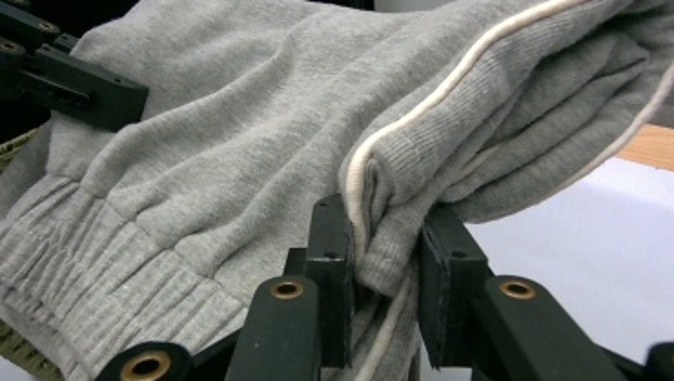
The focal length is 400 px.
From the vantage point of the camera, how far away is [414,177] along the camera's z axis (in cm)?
8.3

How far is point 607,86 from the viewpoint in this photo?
0.10 metres

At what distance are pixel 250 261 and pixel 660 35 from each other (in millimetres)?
118

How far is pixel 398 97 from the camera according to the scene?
0.332 feet

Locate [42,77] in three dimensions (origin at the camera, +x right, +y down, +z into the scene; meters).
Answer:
(-0.115, -0.044, 0.156)

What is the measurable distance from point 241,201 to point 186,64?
0.274ft

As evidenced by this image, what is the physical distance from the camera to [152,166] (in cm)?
16.1

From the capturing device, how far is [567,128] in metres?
0.10

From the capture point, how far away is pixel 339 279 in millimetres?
73

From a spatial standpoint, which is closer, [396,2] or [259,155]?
[259,155]

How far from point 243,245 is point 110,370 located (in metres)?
0.07

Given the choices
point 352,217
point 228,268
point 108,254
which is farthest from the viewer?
point 108,254

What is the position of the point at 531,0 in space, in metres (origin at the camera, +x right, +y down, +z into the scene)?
(0.044, -0.043, 0.090)

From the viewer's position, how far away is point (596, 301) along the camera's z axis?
26.6 cm

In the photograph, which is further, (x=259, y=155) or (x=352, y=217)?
(x=259, y=155)

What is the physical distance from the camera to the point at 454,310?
7.5cm

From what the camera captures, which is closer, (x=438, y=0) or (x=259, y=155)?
(x=259, y=155)

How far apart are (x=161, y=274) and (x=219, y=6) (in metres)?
0.13

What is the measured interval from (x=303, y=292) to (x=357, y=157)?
0.03m

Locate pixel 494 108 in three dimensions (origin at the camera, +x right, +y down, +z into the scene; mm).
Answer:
(35, -18, 87)

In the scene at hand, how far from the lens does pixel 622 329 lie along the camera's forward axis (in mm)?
249

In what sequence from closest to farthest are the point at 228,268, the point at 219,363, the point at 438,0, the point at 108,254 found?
the point at 219,363
the point at 228,268
the point at 108,254
the point at 438,0

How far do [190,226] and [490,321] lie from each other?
103 millimetres
